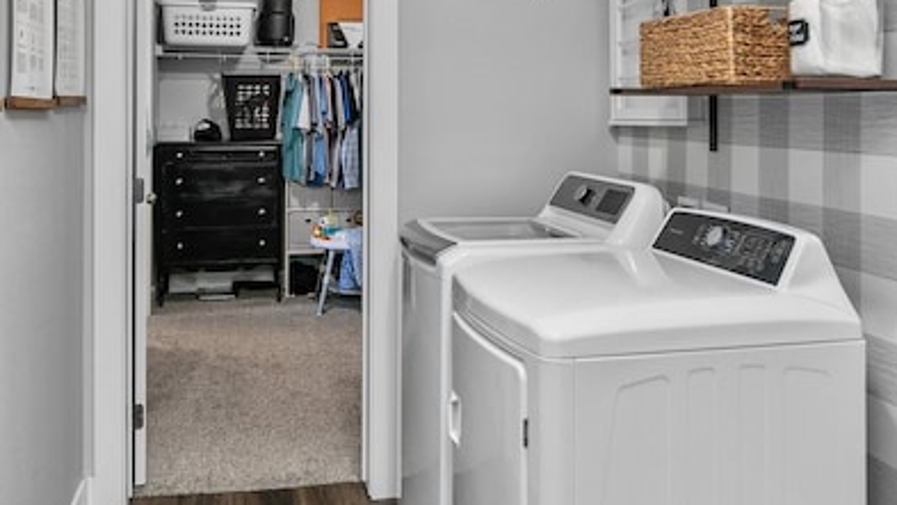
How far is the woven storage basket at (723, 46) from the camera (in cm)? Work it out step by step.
Edges: (639, 49), (789, 43)
Real span ≈ 31.1 cm
Apparent span = √((789 − 639)² + (49 − 43)²) = 150 px
Focal length ≈ 860 px
Distance from the camera = focal length × real span ÷ apparent span = 860 × 31.1 ÷ 150 = 178.3 cm
